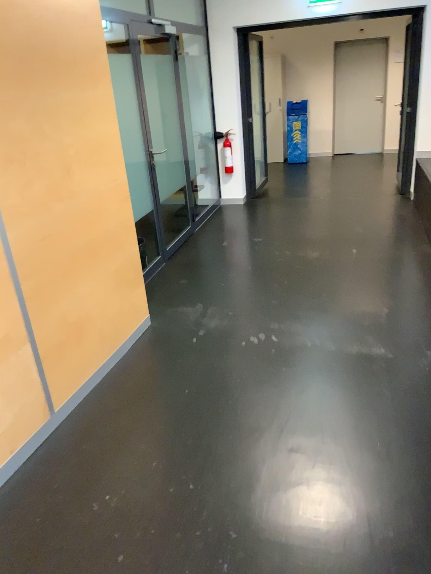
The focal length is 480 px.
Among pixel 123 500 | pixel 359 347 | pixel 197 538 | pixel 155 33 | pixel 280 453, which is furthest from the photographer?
pixel 155 33

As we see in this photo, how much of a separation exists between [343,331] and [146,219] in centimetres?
227

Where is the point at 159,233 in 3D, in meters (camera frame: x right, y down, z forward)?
(-0.53, -0.46, 4.59)

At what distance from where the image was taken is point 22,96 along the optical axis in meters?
2.03

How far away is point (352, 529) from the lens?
1.64 metres

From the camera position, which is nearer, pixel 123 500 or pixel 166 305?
pixel 123 500

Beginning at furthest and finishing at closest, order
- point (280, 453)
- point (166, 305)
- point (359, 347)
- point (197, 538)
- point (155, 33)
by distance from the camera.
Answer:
point (155, 33) → point (166, 305) → point (359, 347) → point (280, 453) → point (197, 538)

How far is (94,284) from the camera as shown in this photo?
8.75 feet

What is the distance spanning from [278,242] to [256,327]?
172cm

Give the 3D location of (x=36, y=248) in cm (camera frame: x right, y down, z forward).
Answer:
(-80, -14, 214)

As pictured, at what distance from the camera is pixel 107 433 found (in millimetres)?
2236

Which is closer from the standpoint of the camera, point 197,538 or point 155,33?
point 197,538

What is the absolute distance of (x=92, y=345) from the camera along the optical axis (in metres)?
2.65

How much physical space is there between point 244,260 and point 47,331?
2407 millimetres

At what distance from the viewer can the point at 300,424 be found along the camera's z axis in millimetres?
2209

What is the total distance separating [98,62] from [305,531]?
8.02ft

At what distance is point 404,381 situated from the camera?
8.12ft

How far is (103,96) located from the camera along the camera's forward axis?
8.69ft

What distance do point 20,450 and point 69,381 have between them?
464 millimetres

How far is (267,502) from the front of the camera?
69.8 inches

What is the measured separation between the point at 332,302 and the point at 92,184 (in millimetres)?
1851

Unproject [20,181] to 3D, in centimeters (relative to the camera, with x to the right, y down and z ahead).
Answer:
(-82, -42, 202)

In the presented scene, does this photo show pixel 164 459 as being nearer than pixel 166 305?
Yes
